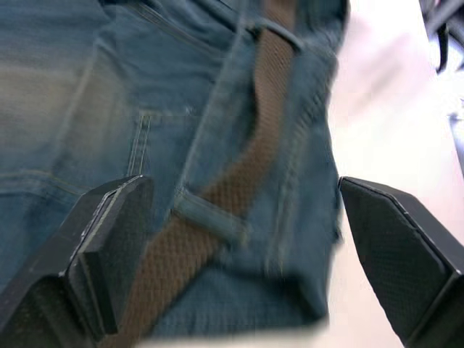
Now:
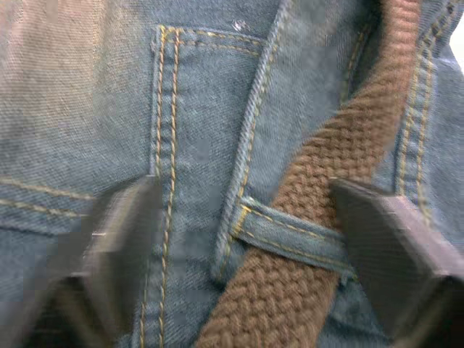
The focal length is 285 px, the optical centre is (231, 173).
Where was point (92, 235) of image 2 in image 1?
on the gripper
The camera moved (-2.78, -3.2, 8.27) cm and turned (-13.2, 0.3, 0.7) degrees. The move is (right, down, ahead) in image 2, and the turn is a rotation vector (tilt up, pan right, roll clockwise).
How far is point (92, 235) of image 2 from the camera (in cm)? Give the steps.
Same point in image 1: it moves with the camera, so can't triangulate
Depth by eye ≈ 6.1 cm
